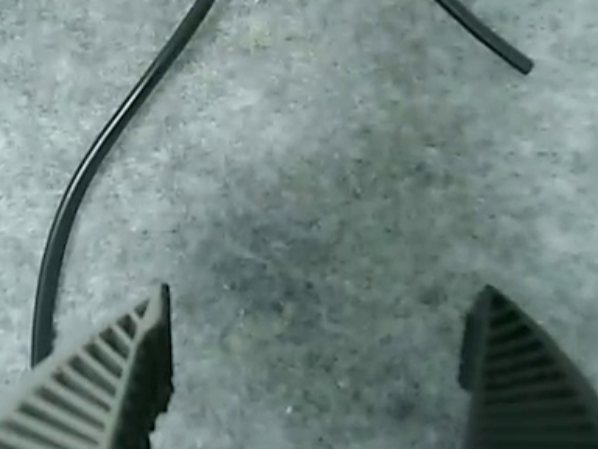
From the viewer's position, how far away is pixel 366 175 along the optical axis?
170 millimetres

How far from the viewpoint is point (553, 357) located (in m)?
0.11

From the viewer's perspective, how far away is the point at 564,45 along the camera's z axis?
173mm

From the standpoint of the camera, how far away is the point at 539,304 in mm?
161

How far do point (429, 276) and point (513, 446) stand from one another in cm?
7.7

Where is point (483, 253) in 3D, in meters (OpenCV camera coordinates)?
(0.042, 0.006, 0.165)

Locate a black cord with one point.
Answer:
(109,136)

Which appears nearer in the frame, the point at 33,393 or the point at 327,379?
the point at 33,393

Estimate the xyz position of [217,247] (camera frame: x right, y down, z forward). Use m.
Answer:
(-0.020, 0.005, 0.169)

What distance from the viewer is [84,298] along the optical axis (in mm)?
169

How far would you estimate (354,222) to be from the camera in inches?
6.62

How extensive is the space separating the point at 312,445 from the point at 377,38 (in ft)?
0.32

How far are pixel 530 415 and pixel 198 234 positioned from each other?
9.5 cm

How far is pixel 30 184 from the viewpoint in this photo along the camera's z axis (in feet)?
0.58

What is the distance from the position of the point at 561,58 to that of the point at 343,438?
4.04 inches

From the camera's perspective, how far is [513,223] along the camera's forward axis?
16.5 cm

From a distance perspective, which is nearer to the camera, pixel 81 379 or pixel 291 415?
pixel 81 379
